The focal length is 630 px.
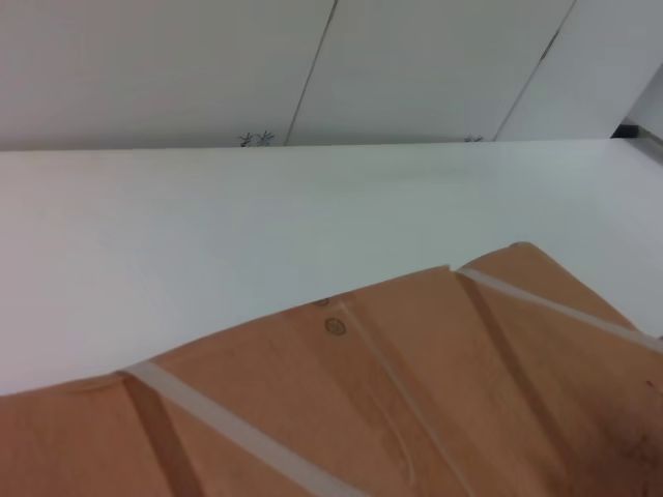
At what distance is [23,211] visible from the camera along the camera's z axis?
489mm

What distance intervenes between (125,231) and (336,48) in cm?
31.5

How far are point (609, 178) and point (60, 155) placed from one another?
0.81 meters

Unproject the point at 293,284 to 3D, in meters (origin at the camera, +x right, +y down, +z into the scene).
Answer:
(-0.026, 0.028, 0.526)

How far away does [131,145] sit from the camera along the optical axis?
626mm

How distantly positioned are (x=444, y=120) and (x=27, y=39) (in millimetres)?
536

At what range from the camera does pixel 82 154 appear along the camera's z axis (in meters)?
0.58

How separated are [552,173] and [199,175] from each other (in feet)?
1.84

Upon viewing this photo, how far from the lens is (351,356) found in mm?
422

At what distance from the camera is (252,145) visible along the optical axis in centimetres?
71.1

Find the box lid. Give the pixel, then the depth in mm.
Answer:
[435, 383], 429 mm

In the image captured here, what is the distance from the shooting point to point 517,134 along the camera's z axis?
0.98 meters

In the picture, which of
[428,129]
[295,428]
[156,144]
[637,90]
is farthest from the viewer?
[637,90]

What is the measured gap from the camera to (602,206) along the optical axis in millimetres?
892

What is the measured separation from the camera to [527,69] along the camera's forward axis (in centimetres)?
88.2

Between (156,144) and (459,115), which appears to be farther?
(459,115)

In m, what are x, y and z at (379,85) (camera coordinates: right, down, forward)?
(0.066, -0.198, 0.753)

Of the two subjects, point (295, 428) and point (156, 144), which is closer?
point (295, 428)
